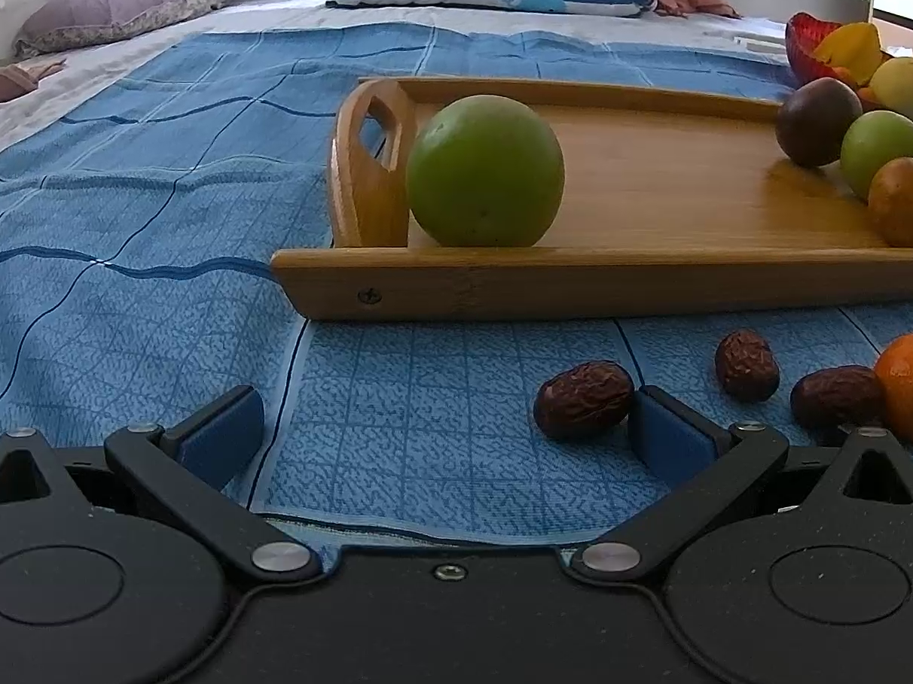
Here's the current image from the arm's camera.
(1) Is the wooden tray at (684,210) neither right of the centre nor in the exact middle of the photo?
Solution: no
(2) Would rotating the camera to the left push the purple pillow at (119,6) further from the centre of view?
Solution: no
